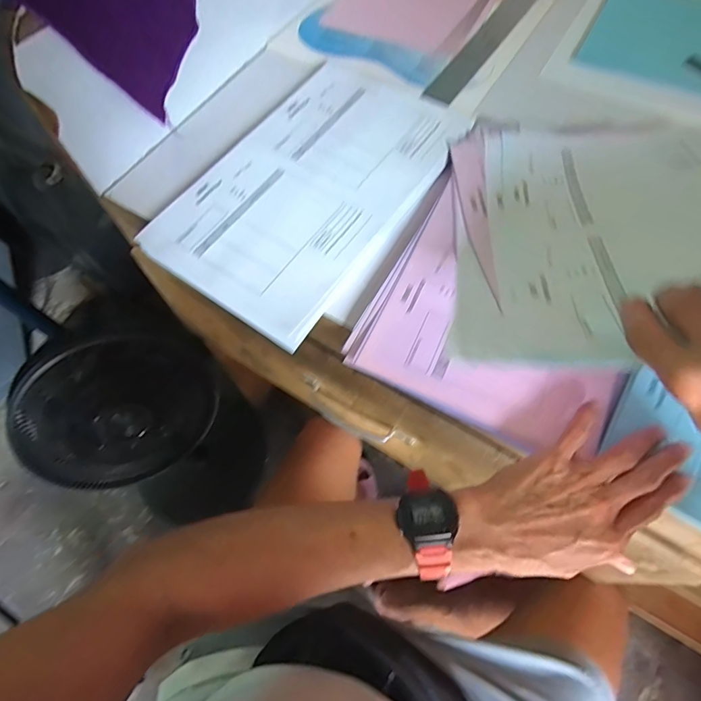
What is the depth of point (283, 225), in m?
0.509
